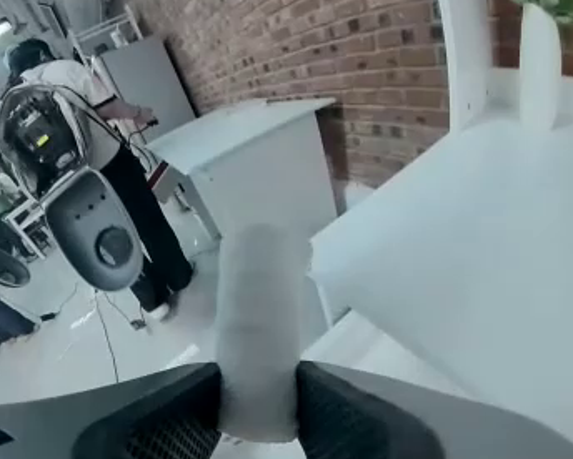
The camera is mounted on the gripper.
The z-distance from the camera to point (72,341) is 1.100 m.
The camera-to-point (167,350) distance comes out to 1.003 m.
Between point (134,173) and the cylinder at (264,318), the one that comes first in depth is the cylinder at (264,318).
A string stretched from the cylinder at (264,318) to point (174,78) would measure 2.234 m.
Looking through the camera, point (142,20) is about 1.744 m away.
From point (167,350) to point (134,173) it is 0.809 m.
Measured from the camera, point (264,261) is 0.107 m away.
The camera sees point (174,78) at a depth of 1.725 m.
